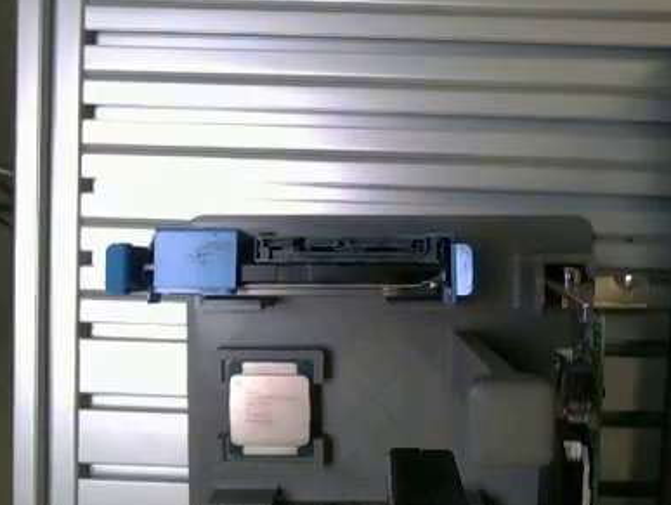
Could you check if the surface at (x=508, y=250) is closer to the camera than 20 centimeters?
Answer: no
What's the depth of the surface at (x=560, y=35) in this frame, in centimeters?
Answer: 36.6 centimeters
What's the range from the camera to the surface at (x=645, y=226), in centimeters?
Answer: 36.3 centimeters
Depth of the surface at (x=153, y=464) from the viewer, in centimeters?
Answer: 38.3 centimeters
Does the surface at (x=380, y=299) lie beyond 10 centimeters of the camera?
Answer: yes
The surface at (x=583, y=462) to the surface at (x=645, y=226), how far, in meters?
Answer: 0.145 meters
